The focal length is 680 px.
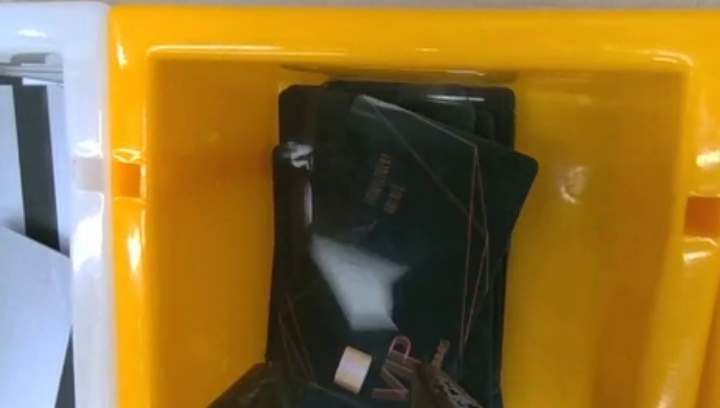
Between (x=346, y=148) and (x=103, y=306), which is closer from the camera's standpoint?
(x=103, y=306)

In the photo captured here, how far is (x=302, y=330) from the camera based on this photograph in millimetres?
197

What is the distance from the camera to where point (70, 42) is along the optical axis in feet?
0.444

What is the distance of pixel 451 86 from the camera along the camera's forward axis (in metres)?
0.183

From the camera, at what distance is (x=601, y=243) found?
0.604 ft

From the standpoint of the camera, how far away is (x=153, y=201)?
13.5 centimetres

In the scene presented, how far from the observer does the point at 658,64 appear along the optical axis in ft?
0.379

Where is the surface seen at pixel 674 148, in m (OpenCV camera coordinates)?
(0.055, -0.010, 0.120)

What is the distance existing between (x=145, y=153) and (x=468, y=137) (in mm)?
85

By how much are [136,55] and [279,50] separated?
0.028 m

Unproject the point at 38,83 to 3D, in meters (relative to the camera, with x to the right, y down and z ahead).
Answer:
(-0.098, -0.037, 0.208)

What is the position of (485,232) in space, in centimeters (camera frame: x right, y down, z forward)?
(3.4, 0.8, 18.5)

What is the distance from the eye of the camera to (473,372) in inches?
7.59

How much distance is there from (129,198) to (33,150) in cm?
9.4

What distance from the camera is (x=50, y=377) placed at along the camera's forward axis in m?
0.219

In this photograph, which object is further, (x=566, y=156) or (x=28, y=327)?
(x=28, y=327)

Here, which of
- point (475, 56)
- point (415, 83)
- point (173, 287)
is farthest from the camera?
point (415, 83)

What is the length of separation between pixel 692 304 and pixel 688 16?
49mm

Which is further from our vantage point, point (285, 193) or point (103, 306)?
point (285, 193)

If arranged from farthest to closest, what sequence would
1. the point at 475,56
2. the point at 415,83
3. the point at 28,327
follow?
the point at 28,327
the point at 415,83
the point at 475,56

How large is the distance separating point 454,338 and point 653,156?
8.1cm

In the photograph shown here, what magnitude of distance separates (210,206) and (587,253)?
0.340 ft

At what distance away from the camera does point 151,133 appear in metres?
0.132
